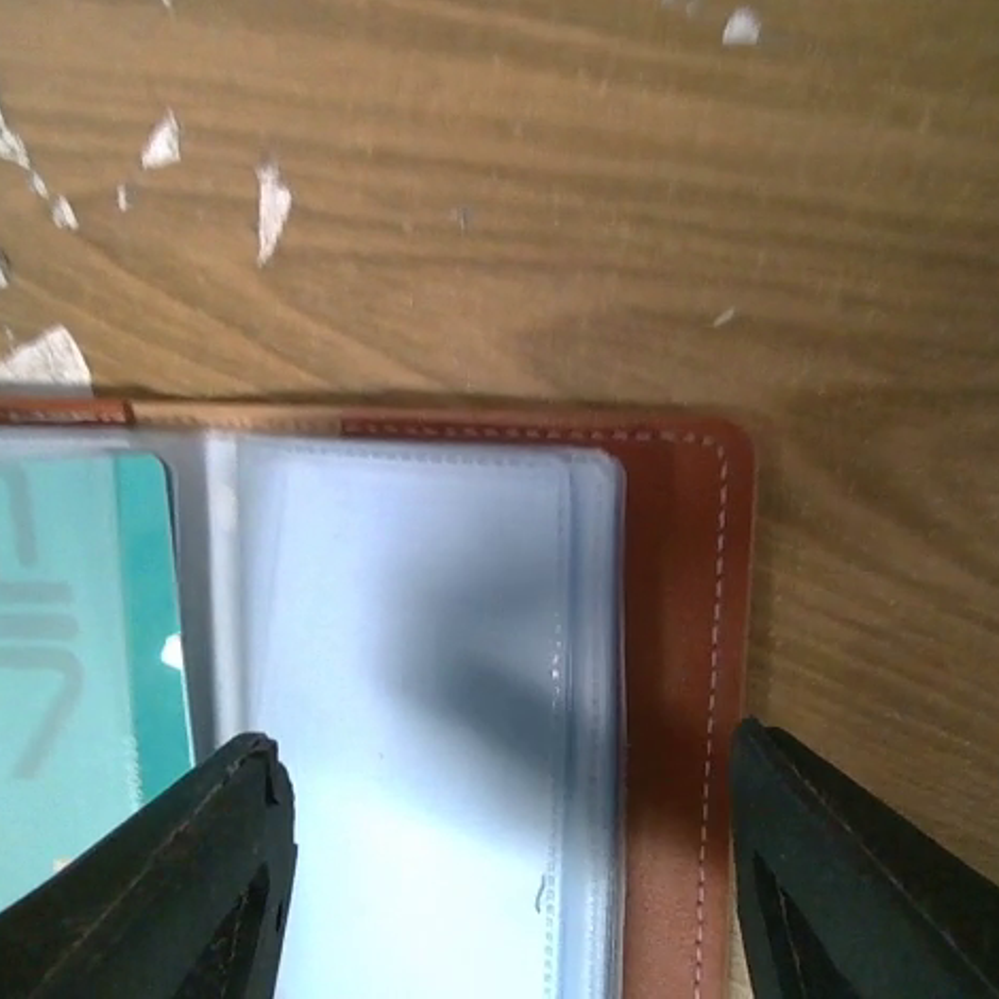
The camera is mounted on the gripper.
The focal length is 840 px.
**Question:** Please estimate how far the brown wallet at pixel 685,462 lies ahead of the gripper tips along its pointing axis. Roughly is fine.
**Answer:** 3 centimeters or so.

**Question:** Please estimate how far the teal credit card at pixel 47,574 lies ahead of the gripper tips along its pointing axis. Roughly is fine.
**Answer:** 5 centimeters or so.

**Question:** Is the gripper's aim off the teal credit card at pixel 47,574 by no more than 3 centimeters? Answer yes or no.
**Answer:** No.

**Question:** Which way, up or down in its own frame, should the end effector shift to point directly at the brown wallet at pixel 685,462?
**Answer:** It's up.

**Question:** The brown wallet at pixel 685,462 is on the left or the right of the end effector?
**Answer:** That's right.

